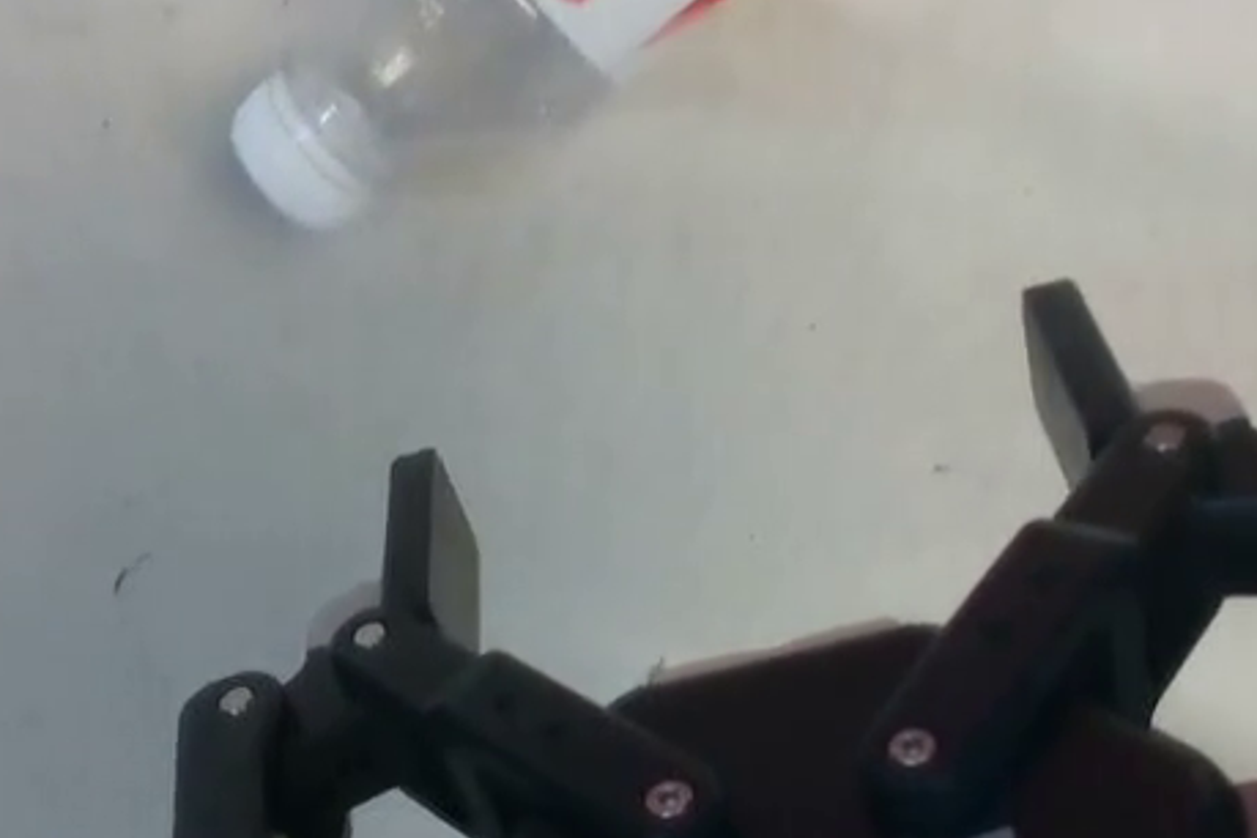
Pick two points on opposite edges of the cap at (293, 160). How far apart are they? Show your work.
Physical span ≈ 1.8 cm
Edge pixels: (258, 187), (323, 138)
Apparent span = √((323 - 258)² + (187 - 138)²) = 81 px
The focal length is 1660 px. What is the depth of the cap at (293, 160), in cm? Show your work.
Depth = focal length × physical span / apparent span = 1660 × 1.8 / 81 = 36.9 cm
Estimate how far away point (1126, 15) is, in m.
0.376
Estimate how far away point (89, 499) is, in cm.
45.0
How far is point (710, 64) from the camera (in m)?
0.379
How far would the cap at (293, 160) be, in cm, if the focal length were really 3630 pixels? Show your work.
Depth = focal length × physical span / apparent span = 3630 × 1.8 / 81 = 80.7 cm
